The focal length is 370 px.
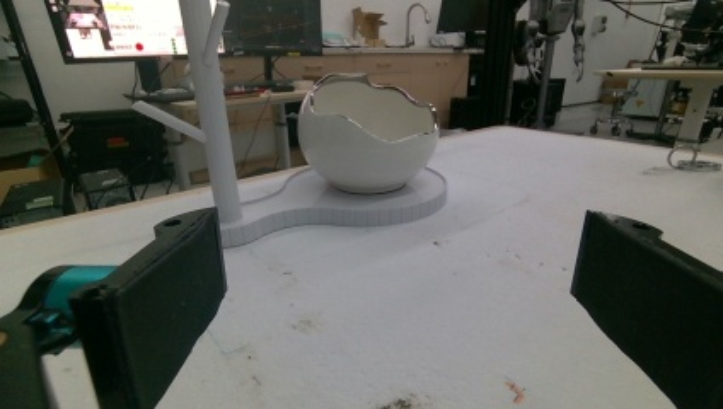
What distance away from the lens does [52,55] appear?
7.149 feet

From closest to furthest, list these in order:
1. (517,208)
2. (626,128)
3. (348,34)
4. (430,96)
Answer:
1. (517,208)
2. (348,34)
3. (430,96)
4. (626,128)

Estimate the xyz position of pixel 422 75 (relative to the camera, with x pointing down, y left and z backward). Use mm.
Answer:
(-1108, -518, -3177)

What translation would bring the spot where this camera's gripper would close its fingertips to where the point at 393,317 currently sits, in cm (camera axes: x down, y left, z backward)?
(5.6, -0.8, -9.4)

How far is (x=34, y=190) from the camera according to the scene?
1.331 metres

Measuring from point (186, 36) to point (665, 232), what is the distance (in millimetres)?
397

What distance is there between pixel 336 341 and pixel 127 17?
164.3 cm

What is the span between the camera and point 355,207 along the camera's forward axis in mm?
326

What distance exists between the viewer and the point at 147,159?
2.260 m

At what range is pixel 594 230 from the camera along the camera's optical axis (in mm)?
87

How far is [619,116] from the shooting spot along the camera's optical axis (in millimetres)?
4484

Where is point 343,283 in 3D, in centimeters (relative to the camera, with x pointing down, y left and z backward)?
(5.1, 1.2, -24.0)

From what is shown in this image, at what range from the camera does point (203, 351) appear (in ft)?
0.607

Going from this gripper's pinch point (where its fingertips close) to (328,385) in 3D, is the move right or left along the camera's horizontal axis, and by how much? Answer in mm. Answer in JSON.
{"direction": "left", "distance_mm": 25}

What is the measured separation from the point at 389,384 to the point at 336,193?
0.708 feet

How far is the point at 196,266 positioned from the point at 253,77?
2.173 m

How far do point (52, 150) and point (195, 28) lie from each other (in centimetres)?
258.9

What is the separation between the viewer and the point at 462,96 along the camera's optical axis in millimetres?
3561

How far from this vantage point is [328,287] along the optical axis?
23.6cm

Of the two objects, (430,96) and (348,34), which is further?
(430,96)

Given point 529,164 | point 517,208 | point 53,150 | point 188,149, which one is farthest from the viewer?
point 53,150

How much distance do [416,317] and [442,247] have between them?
86 mm

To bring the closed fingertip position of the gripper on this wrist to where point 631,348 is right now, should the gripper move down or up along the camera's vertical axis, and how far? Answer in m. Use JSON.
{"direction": "down", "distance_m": 0.022}

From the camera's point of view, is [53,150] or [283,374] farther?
[53,150]

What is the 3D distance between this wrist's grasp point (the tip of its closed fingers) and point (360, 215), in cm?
20.6

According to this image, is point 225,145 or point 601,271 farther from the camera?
point 225,145

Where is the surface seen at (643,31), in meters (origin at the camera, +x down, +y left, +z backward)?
(-2.063, -3.358, -4.371)
